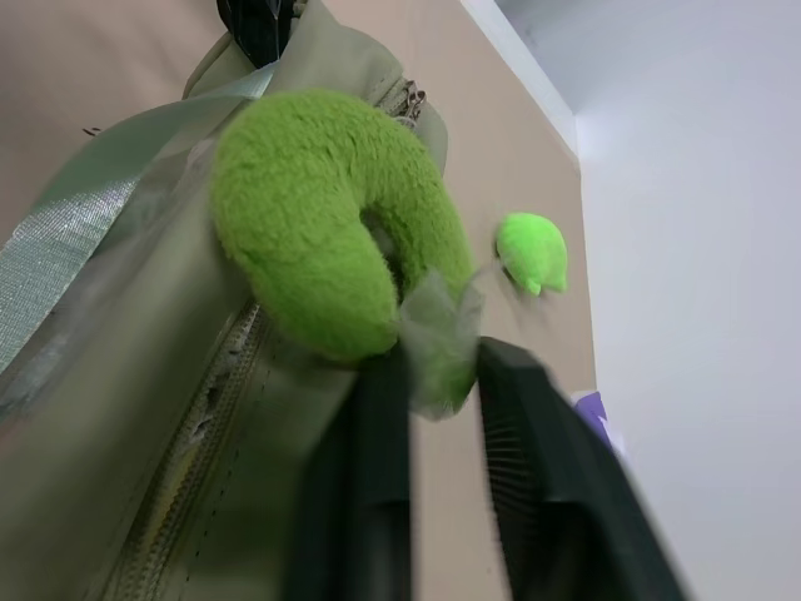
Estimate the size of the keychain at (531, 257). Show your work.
Real size: about 7.6 cm
Edges: (531, 214), (531, 293)
Size in pixels = 293 - 214 = 79 px
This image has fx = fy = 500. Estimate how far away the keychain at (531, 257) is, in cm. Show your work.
Depth = focal length * real size / size in pixels = 500 * 7.6 / 79 = 48.1 cm
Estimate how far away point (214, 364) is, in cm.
9.7
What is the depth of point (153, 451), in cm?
8.7
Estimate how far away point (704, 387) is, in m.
0.506
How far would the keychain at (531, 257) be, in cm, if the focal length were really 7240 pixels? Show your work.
Depth = focal length * real size / size in pixels = 7240 * 7.6 / 79 = 696.5 cm
